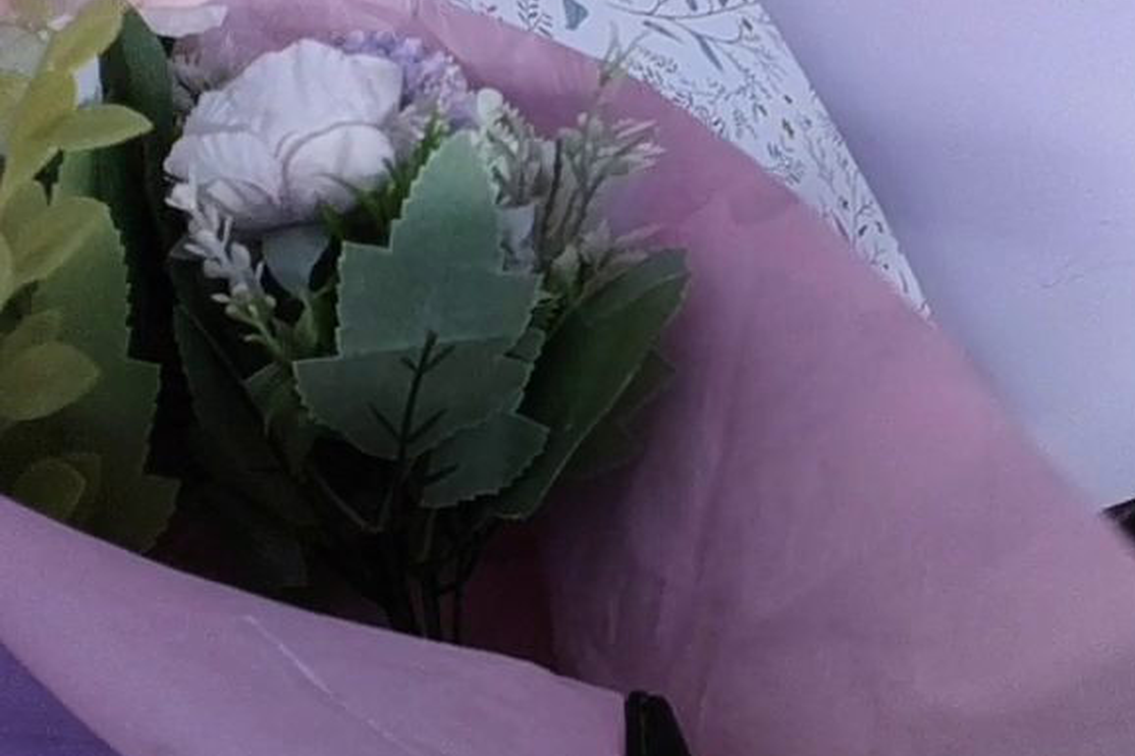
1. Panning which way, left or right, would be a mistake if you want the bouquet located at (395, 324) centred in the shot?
Right.
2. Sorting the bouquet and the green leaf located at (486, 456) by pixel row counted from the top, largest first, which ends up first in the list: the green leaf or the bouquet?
The green leaf.
